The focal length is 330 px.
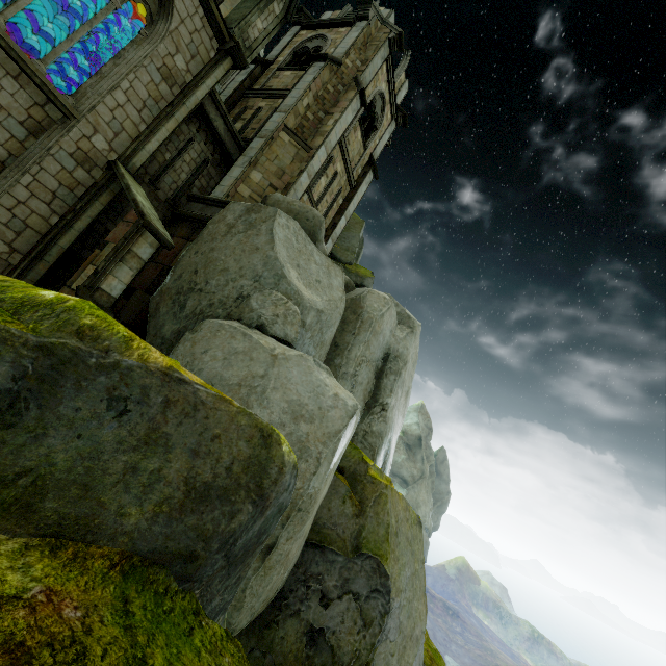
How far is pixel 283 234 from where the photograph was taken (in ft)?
33.5

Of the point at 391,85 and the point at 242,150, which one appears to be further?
the point at 391,85

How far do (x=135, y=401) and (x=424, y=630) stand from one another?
12.1m

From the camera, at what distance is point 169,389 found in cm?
231

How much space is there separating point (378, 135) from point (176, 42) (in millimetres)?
12395

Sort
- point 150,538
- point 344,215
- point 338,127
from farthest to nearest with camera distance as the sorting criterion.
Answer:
point 344,215, point 338,127, point 150,538

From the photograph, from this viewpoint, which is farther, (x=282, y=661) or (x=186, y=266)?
(x=186, y=266)

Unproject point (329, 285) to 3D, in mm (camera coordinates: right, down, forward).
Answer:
(-126, -1640, 11531)

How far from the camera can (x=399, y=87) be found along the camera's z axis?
872 inches

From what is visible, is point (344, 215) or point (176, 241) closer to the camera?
point (176, 241)

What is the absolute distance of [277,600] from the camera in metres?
8.05

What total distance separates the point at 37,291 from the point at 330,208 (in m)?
16.8

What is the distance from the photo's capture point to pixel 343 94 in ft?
52.4

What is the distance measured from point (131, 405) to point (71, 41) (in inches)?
463

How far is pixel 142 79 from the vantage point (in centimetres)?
1005

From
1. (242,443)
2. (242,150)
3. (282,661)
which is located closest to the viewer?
(242,443)

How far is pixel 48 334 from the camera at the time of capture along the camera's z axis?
2061 millimetres

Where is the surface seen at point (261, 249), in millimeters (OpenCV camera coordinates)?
(-2025, -2380, 9461)

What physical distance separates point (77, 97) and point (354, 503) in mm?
13773

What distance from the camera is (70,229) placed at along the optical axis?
9.16m

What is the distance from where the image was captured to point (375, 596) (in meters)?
8.57

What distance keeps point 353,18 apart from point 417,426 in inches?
2268

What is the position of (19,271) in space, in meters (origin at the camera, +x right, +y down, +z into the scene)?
(-8.11, -1.60, 8.61)
